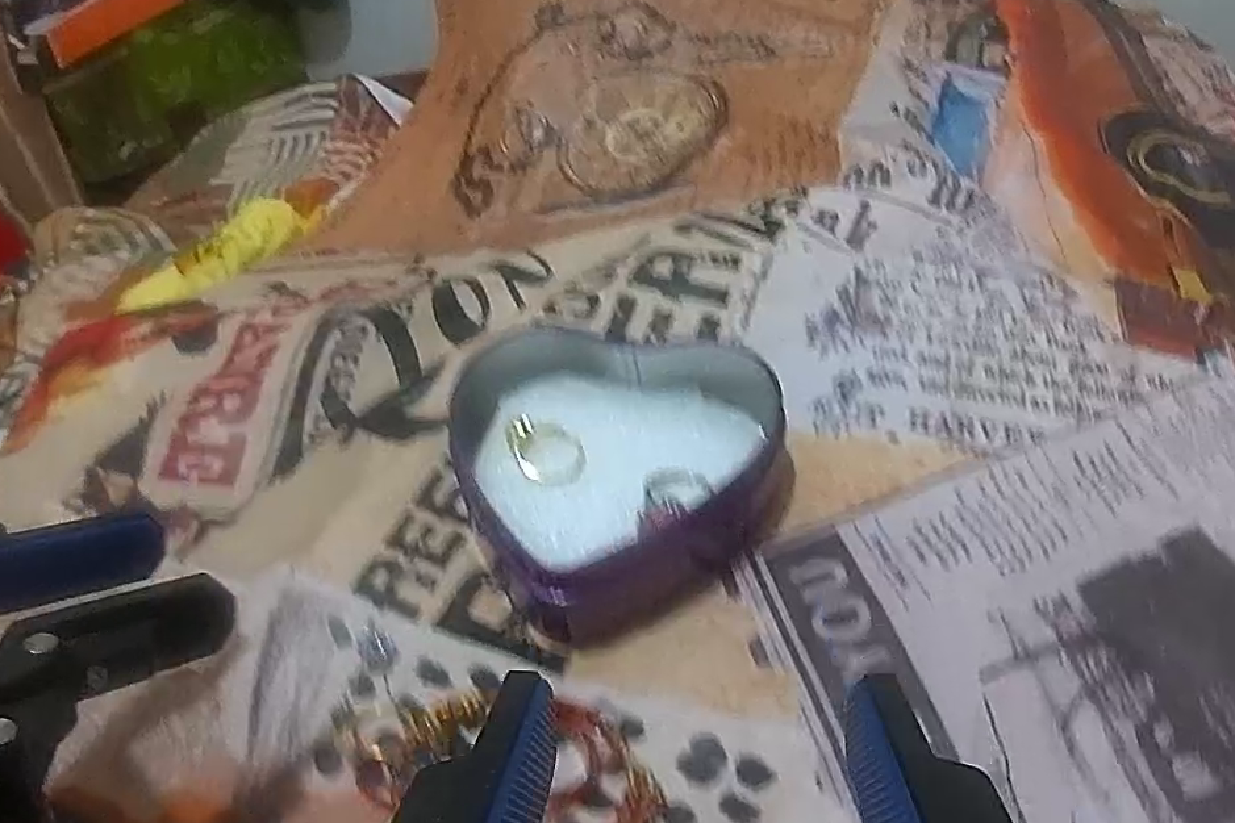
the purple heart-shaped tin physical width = 9.9 cm
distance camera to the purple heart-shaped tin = 20.7 cm
